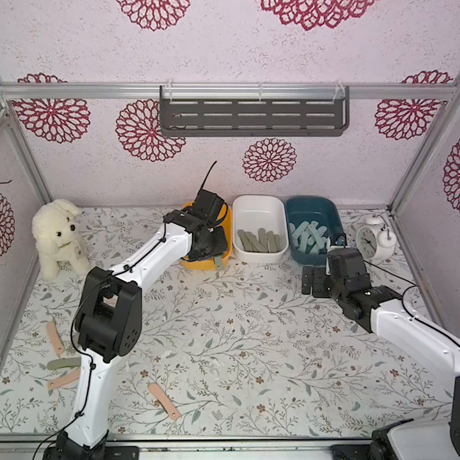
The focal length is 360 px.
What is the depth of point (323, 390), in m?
0.857
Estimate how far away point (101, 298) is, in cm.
61.0
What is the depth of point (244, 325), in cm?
96.3
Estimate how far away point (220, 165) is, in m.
1.156
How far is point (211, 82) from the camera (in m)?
0.944
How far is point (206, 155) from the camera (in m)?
1.127
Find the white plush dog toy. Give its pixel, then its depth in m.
(59, 246), 0.966 m
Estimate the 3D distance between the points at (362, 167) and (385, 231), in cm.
26.6
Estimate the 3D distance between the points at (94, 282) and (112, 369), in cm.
14.9
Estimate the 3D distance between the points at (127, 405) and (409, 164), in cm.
107.3
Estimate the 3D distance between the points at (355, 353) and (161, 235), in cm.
59.9
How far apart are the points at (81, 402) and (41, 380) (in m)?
0.315
